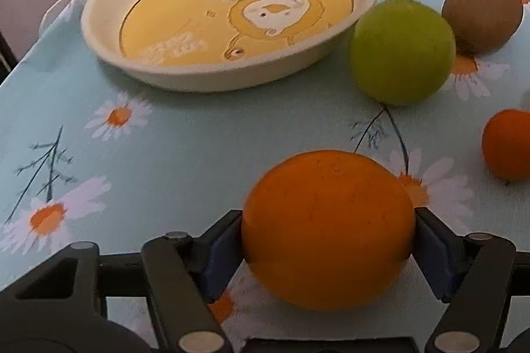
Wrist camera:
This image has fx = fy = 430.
Q1. For the small mandarin and the kiwi, which is farther from the camera?
A1. The kiwi is further away.

Q2. Could you tell me the width of the green apple in centimeters? Round it.
A2. The green apple: about 5 cm.

Q3. Depth reading at the green apple in centimeters? Round it.
A3. I'd estimate 20 cm.

